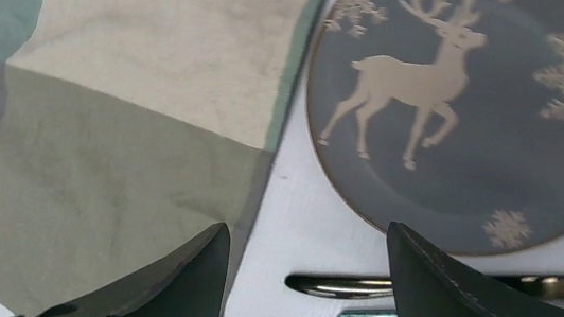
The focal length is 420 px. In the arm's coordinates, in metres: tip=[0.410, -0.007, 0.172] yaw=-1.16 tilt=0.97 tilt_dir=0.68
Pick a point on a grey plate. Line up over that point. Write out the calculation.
Grey plate: pixel (482, 55)
Where the gripper would land: (384, 218)
Offset right in the image ≈ 0.062 m
Offset up in the image ≈ 0.106 m
Image right, in the arm's axes = (cos(yaw), sin(yaw)) = (cos(-1.16), sin(-1.16)) = (0.399, -0.917)
Image up, in the arm's axes = (-sin(yaw), cos(yaw)) = (0.917, 0.399)
Move = offset right · image right + offset up · image up = 0.062 · (0.399, -0.917) + 0.106 · (0.917, 0.399) = (0.122, -0.015) m
New position = tip + move = (0.410, -0.007) + (0.122, -0.015) = (0.532, -0.022) m
Length of the move = √(0.122² + (-0.015)²) = 0.123 m
Lined up to begin with (within 0.02 m)? 0.123 ≥ 0.02, so no
